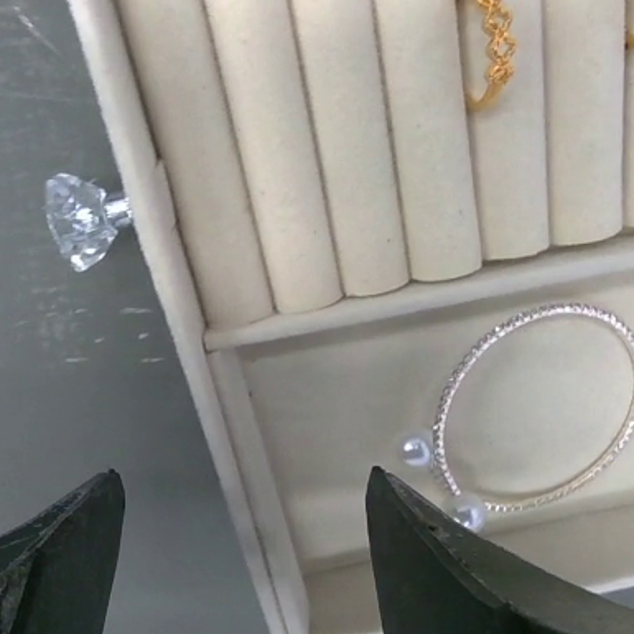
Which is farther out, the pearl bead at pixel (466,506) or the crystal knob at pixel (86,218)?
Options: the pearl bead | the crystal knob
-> the pearl bead
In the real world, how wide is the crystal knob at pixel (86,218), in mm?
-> 19 mm
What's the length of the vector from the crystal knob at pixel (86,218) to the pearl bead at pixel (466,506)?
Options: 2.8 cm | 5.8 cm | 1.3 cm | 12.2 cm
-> 12.2 cm
